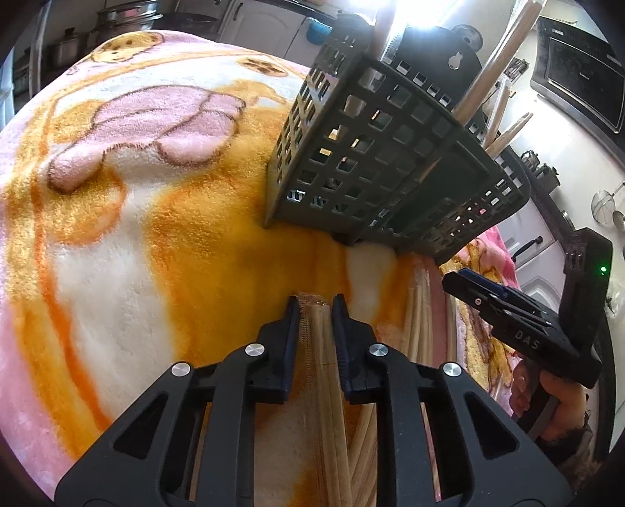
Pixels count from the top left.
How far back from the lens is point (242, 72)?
25.3 cm.

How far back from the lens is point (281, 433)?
8.1 cm.

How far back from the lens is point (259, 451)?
7.2 cm.

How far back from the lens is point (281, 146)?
14.7 cm.

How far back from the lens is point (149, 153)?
11.6 cm.

